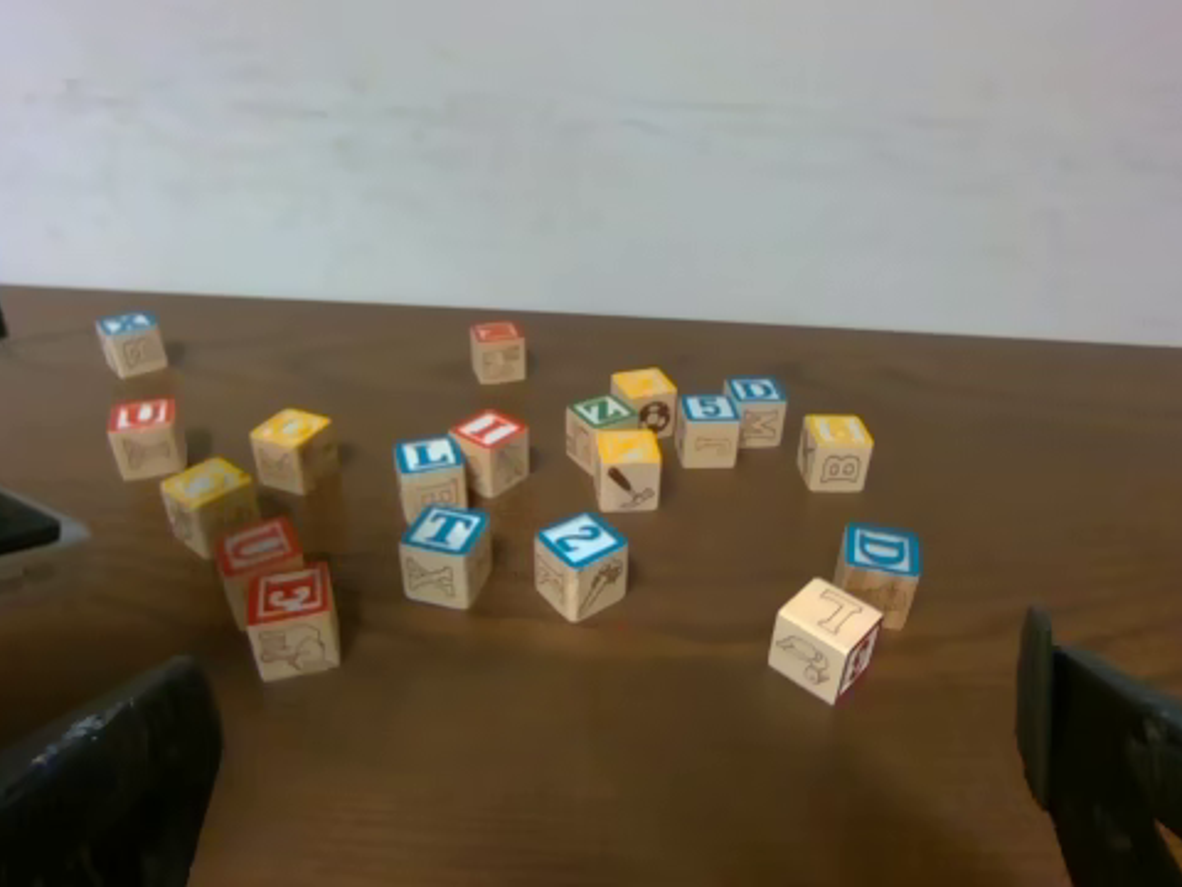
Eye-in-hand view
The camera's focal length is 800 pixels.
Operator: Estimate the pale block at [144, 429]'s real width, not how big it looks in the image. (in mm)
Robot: 33
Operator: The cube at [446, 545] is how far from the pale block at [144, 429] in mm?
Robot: 190
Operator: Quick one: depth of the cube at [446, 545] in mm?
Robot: 332
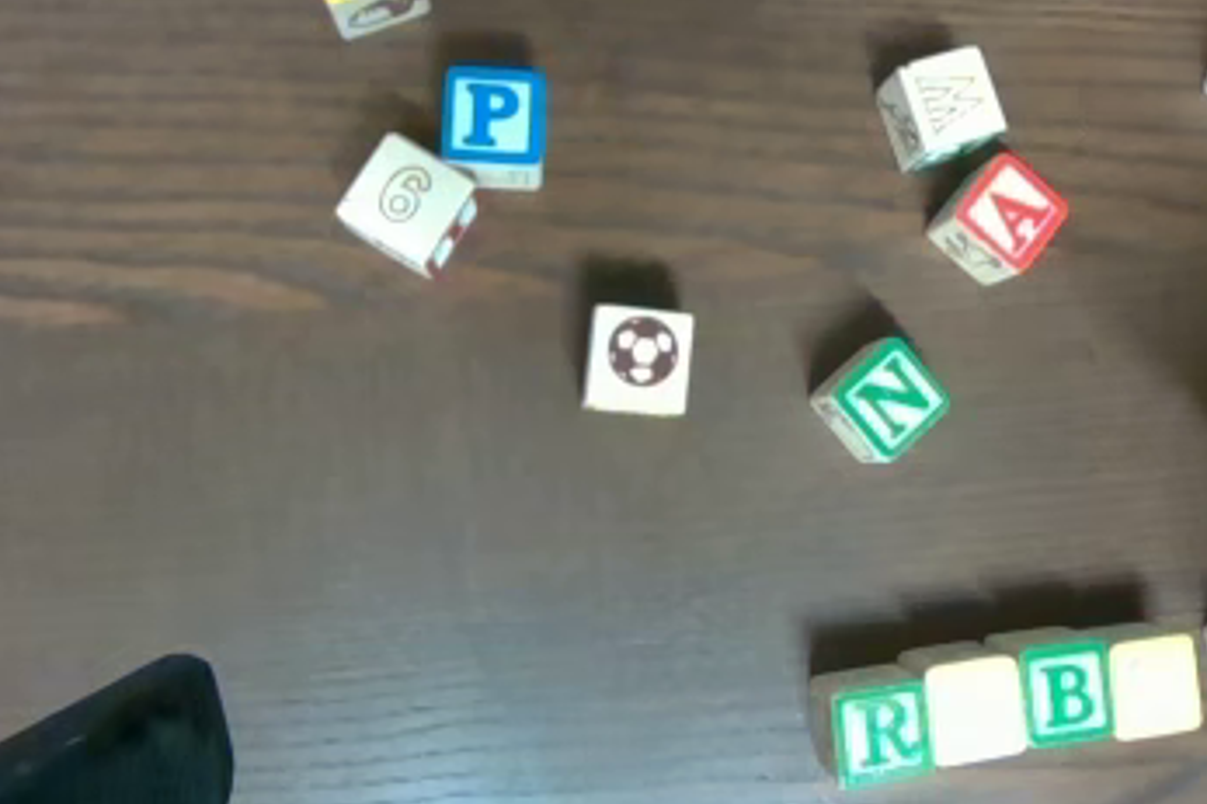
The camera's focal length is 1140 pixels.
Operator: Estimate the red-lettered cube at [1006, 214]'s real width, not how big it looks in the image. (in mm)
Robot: 37
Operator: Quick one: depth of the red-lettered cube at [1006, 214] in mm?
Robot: 367
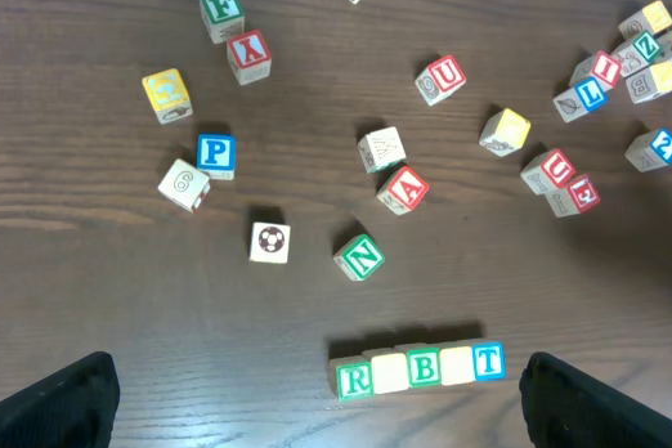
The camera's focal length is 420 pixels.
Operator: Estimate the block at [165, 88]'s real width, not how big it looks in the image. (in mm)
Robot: 29
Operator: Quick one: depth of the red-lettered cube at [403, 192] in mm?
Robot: 367
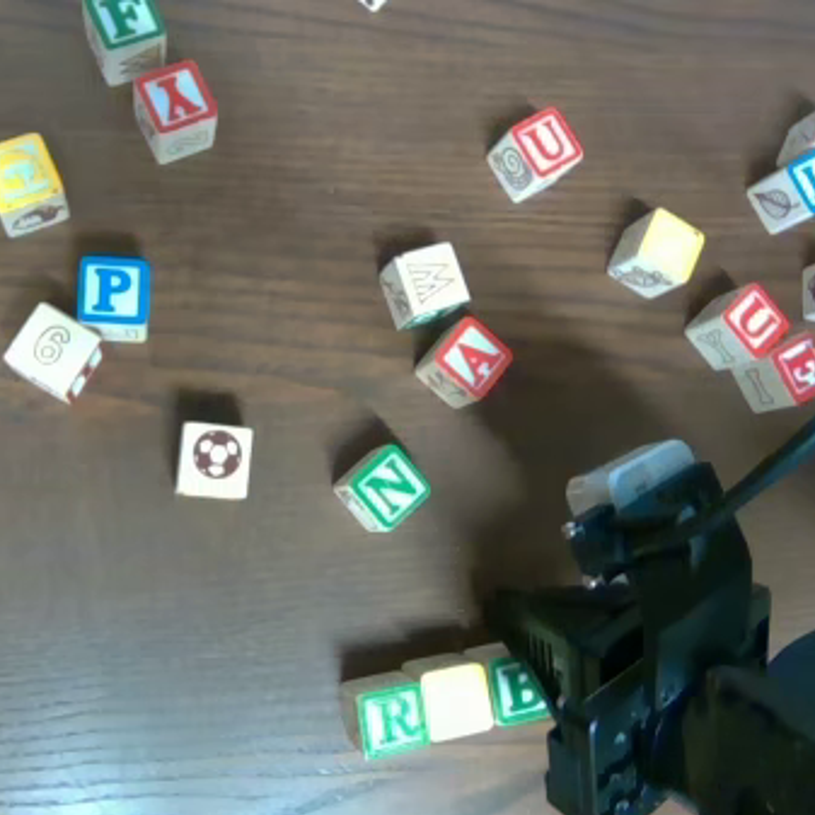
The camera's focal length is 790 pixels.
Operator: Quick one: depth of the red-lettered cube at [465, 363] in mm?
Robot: 367
